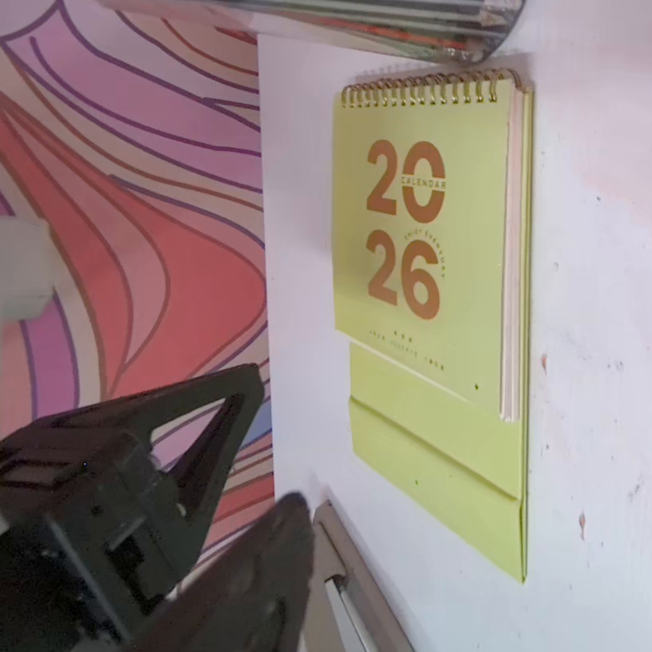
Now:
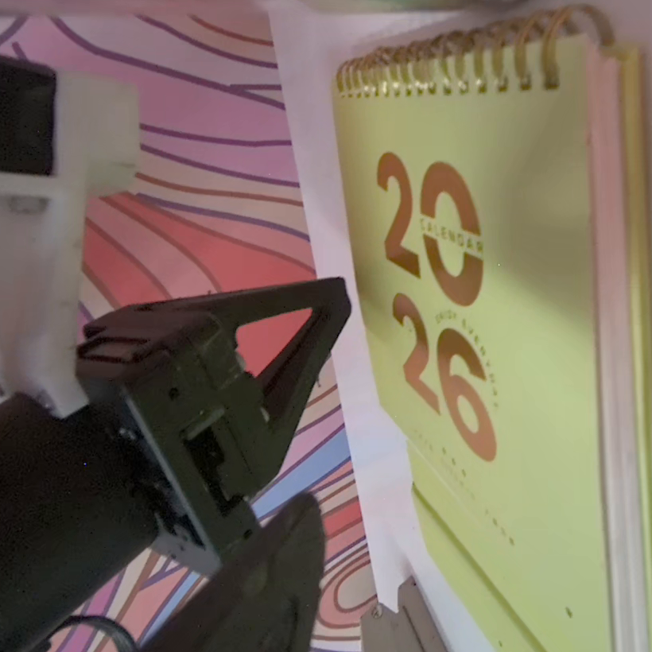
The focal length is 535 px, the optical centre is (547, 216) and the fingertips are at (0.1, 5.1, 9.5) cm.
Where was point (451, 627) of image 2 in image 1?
[363, 519]
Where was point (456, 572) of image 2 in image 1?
[380, 448]
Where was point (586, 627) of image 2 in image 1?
[485, 391]
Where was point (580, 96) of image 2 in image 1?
[506, 106]
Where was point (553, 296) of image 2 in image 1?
[486, 202]
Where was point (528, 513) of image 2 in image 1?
[457, 345]
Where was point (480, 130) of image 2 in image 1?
[452, 122]
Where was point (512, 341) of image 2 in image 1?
[459, 234]
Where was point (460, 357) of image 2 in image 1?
[421, 256]
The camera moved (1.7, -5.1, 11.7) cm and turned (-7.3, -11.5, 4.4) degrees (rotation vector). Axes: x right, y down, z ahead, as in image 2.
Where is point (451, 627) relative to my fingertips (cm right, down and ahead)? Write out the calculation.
In image 1: (363, 519)
Lens distortion: small
With the camera's turn undone = (363, 519) rotated by (7.3, 11.5, -4.4) degrees = (503, 432)
Parallax in y = 432 - 627 = -195 px
Pixels from centre = 432 - 216 = 216 px
Depth = (focal length · move down - pixels from centre · move ahead) / parallax = (535 · (-5.1) - 216 · 11.7) / (-195) = (-2728.5 - 2527.2) / (-195) = -5255.7 / (-195) = 27.0 cm
Right of the camera ≈ -4.9 cm
Down from the camera ≈ 19.4 cm
Offset = (right, down, depth) - fingertips = (-4.9, 19.4, 27.0) - (0.1, 5.1, 9.5) = (-5.0, 14.3, 17.5) cm
Would the fingertips close on that exact spot? no
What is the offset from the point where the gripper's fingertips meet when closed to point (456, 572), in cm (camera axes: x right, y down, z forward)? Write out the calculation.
In image 1: (380, 448)
Lens distortion: small
With the camera's turn undone = (380, 448) rotated by (7.3, 11.5, -4.4) degrees = (511, 371)
Parallax in y = 371 - 572 = -201 px
Pixels from centre = 371 - 216 = 155 px
Depth = (focal length · move down - pixels from centre · move ahead) / parallax = (535 · (-5.1) - 155 · 11.7) / (-201) = (-2728.5 - 1813.5) / (-201) = -4542 / (-201) = 22.6 cm
Right of the camera ≈ -3.9 cm
Down from the camera ≈ 14.0 cm
Offset = (right, down, depth) - fingertips = (-3.9, 14.0, 22.6) - (0.1, 5.1, 9.5) = (-4.0, 8.9, 13.1) cm
Would the fingertips close on that exact spot? no
